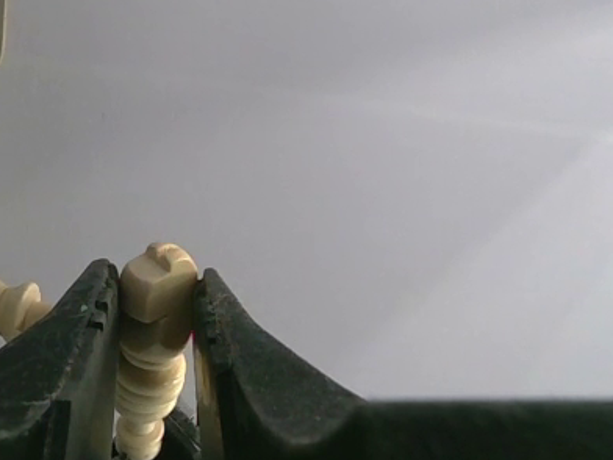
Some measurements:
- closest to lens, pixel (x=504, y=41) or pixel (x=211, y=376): Pixel (x=211, y=376).
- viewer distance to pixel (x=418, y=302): 84.6 cm.
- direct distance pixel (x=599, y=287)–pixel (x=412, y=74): 33.2 cm.
